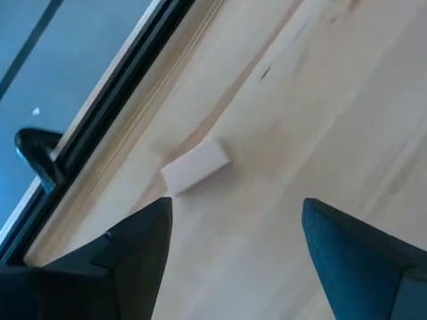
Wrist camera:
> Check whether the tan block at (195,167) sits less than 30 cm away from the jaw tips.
yes
